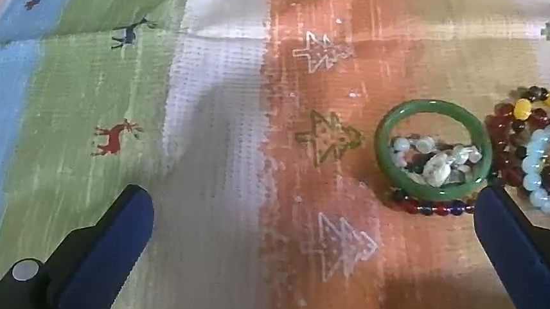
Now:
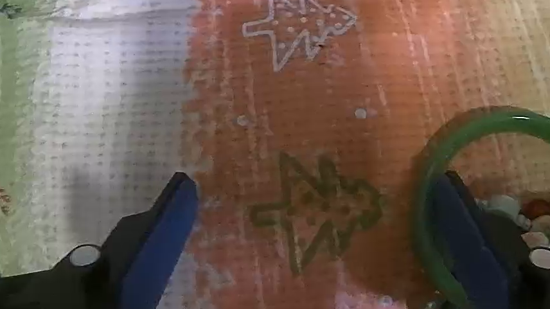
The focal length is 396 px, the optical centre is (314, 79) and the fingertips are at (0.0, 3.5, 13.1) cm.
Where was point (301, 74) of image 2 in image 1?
[323, 75]
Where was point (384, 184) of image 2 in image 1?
[362, 129]
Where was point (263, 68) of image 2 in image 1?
[304, 71]
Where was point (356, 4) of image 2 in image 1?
[353, 45]
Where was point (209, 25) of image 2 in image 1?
[274, 49]
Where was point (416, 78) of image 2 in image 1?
[382, 82]
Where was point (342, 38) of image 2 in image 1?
[345, 60]
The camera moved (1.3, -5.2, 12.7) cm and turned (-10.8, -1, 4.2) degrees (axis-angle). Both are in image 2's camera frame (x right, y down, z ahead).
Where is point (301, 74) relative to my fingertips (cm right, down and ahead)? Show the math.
Same point in image 1: (323, 75)
Lens distortion: small
With the camera's turn undone = (323, 75) rotated by (10.8, 1, -4.2) degrees = (327, -2)
Parallax in y = -2 - 74 = -76 px
Pixels from centre = -2 - 79 = -81 px
Depth = (focal length × move down - pixels from centre × move ahead) / parallax = (396 × (-5.2) - (-81) × 12.7) / (-76) = (-2059.2 - (-1028.7)) / (-76) = -1030.5 / (-76) = 13.6 cm
Right of the camera = (x - centre x) × depth / focal length = (301 - 314) × 13.6 / 396 = -0.4 cm
Down from the camera = (y - centre y) × depth / focal length = (74 - 79) × 13.6 / 396 = -0.2 cm
From the fingertips = (right, down, depth) - fingertips = (-0.4, -0.2, 13.6) - (0.0, 3.5, 13.1) = (-0.4, -3.7, 0.5) cm
Between the fingers? no
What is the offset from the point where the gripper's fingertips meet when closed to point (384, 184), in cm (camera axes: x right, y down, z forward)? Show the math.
Same point in image 1: (362, 129)
Lens distortion: small
With the camera's turn undone = (362, 129) rotated by (10.8, 1, -4.2) degrees = (370, 50)
Parallax in y = 50 - 184 = -134 px
Pixels from centre = 50 - 79 = -29 px
Depth = (focal length × move down - pixels from centre × move ahead) / parallax = (396 × (-5.2) - (-29) × 12.7) / (-134) = (-2059.2 - (-368.3)) / (-134) = -1690.9 / (-134) = 12.6 cm
Right of the camera ≈ 2.3 cm
Down from the camera ≈ 3.5 cm
From the fingertips = (right, down, depth) - fingertips = (2.3, 3.5, 12.6) - (0.0, 3.5, 13.1) = (2.3, 0.0, -0.5) cm
Between the fingers? maybe
